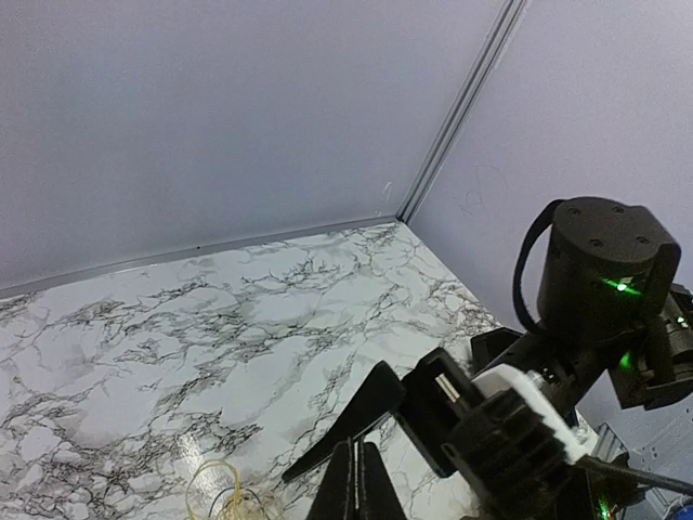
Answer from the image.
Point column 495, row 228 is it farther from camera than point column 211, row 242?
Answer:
Yes.
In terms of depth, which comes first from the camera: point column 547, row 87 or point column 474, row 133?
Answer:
Point column 547, row 87.
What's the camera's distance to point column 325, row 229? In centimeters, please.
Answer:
78.4 centimeters.
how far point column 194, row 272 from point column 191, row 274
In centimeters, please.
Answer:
0.7 centimeters.
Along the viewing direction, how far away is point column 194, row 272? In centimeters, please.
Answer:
57.1 centimeters.
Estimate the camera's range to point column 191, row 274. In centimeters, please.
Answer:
56.5 centimeters.
